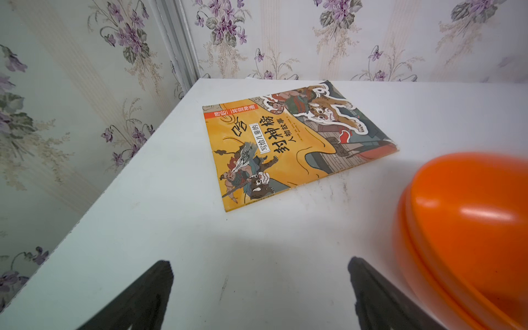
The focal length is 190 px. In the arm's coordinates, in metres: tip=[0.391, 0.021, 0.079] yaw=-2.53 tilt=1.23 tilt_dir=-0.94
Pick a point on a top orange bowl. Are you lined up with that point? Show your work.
Top orange bowl: at (466, 201)
Going straight down, the gripper lands at: (266, 298)
Offset right in the image ≈ 0.148 m
Offset up in the image ≈ 0.043 m
Image right, in the arm's axes = (cos(yaw), sin(yaw)) = (cos(-2.53), sin(-2.53)) = (-0.819, -0.574)
Image up, in the arm's axes = (-sin(yaw), cos(yaw)) = (0.574, -0.819)
Move = offset right × image right + offset up × image up = 0.148 × (-0.819, -0.574) + 0.043 × (0.574, -0.819) = (-0.097, -0.120) m
New position = tip + move = (0.391, 0.021) + (-0.097, -0.120) = (0.294, -0.099) m
Length of the move = √((-0.097)² + (-0.120)²) = 0.154 m
Lined up (within 0.02 m)? 0.154 ≥ 0.02, so no
